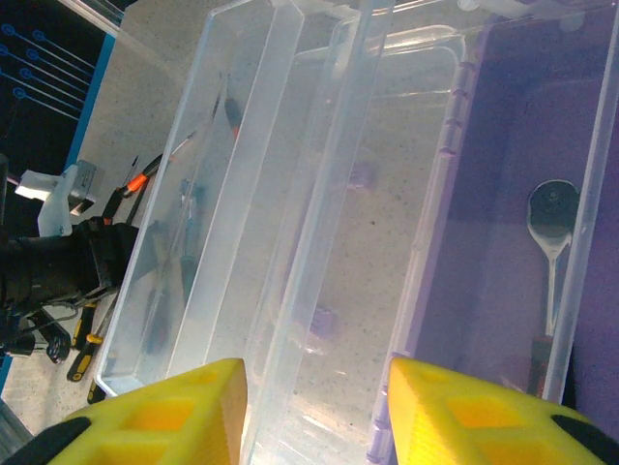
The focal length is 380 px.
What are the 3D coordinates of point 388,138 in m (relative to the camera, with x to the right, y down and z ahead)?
(0.059, -0.075, 0.287)

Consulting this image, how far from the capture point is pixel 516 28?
177mm

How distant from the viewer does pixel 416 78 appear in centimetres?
28.4

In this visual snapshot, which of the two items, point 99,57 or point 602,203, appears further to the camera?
point 99,57

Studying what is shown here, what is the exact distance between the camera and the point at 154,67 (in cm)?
55.7

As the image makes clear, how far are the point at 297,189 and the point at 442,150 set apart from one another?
0.529ft

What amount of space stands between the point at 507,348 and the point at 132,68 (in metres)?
0.652

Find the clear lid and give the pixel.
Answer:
[290, 194]

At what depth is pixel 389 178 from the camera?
0.279 m

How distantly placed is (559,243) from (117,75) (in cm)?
69.3

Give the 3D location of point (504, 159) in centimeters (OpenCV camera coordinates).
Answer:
(12.0, -4.8, 23.4)

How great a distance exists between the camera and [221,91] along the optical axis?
0.772ft

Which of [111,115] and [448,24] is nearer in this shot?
[448,24]

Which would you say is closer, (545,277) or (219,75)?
(545,277)

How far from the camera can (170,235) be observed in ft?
0.731

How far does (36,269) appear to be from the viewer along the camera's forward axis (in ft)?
0.988

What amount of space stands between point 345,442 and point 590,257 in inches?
7.20

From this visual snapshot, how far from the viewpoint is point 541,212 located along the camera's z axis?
212 mm
